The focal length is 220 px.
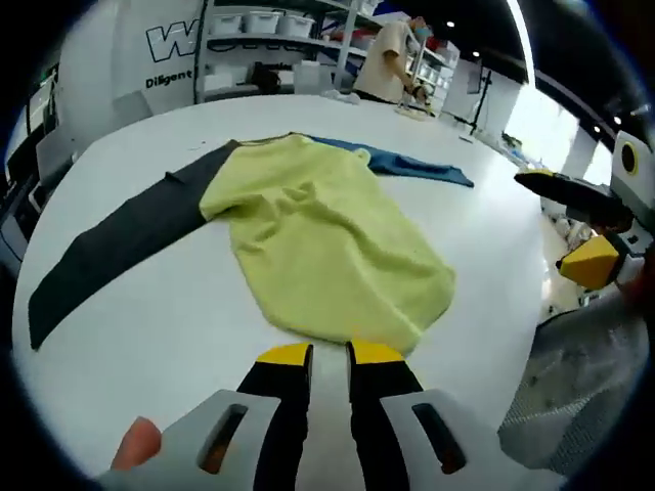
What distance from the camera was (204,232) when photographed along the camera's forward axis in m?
0.186

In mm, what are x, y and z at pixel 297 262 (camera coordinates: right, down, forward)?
(-29, 14, 179)

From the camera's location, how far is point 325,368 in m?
0.126

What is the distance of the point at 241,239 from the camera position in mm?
183

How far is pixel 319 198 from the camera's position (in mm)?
211

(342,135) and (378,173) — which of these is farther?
(342,135)

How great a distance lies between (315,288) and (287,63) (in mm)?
2961

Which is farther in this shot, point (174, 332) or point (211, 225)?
point (211, 225)

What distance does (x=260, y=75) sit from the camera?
155.0cm

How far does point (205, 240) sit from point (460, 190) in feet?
1.446

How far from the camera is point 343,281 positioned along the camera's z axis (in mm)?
171

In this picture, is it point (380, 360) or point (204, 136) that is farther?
point (204, 136)

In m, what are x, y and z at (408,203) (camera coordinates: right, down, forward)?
(0.108, -0.060, 0.292)

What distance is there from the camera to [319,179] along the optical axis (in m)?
0.244

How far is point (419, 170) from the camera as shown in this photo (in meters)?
0.392

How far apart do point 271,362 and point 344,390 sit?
0.215 feet

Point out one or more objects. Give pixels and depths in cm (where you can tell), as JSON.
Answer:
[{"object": "blue sleeve", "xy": [415, 164], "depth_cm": 38.8}, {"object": "dark grey sleeve", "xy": [101, 251]}, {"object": "white table", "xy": [155, 326], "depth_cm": 11.4}]

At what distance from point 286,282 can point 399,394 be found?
4.80 inches
